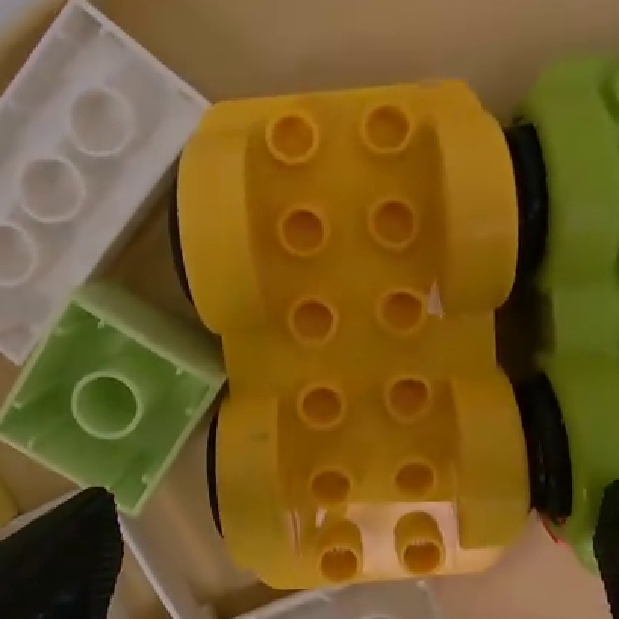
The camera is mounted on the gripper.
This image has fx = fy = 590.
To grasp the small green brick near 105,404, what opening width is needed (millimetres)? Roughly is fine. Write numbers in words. thirty-two millimetres
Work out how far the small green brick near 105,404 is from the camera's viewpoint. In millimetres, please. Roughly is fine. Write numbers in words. one hundred fourteen millimetres
